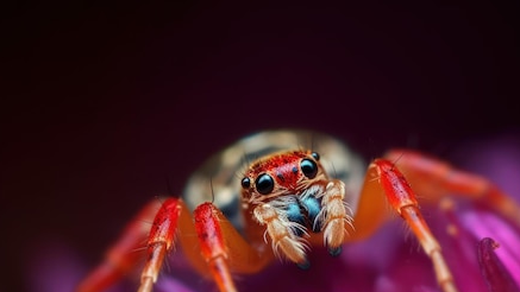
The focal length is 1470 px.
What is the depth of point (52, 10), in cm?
5.5
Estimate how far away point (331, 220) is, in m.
0.039
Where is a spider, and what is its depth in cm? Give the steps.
Position in the image: (275, 220)
Endpoints: (79, 284), (482, 177)
Span in the image = √((482 − 79)² + (284 − 177)²) = 417 px
Actual span ≈ 1.1 cm
Distance = focal length × actual span ÷ span in the image = 1470 × 1.1 ÷ 417 = 3.9 cm
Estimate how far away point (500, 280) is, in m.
0.034
